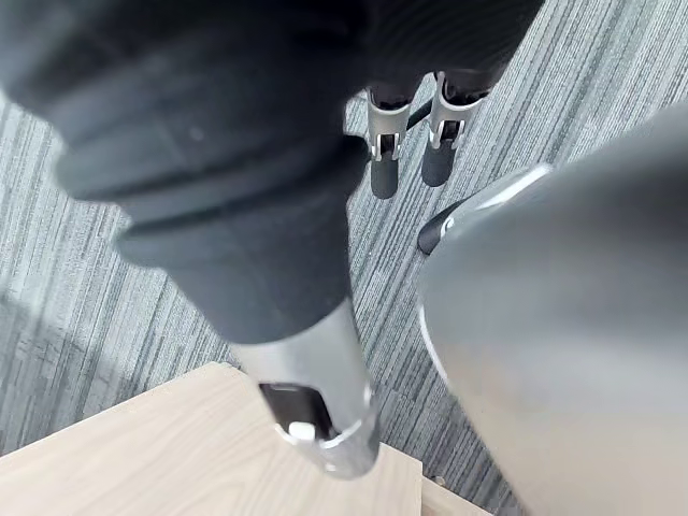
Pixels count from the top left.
<question>Hey, which is nearer the camera, the surface at 44,482 or the surface at 273,487?</question>
<answer>the surface at 44,482</answer>
<question>Hey, which is nearer the camera, the surface at 301,206 or the surface at 302,462?</question>
<answer>the surface at 301,206</answer>
<question>Hey, which is nearer the camera, the surface at 386,111 or the surface at 38,412?</question>
<answer>the surface at 386,111</answer>
<question>What is the true 3D distance from the surface at 301,206 to the surface at 386,111?</question>
<answer>about 10.7 cm</answer>
<question>What depth would a depth sensor at the camera report for the surface at 68,401?</question>
<answer>about 79.6 cm</answer>
